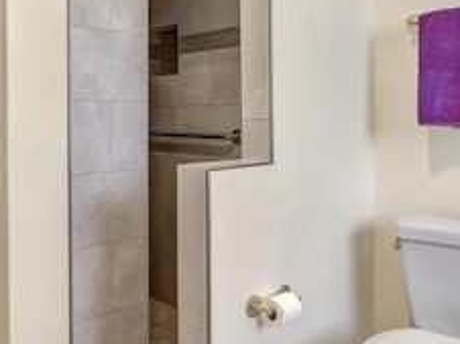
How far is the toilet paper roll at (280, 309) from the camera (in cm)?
154.2
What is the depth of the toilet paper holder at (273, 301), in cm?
155.5
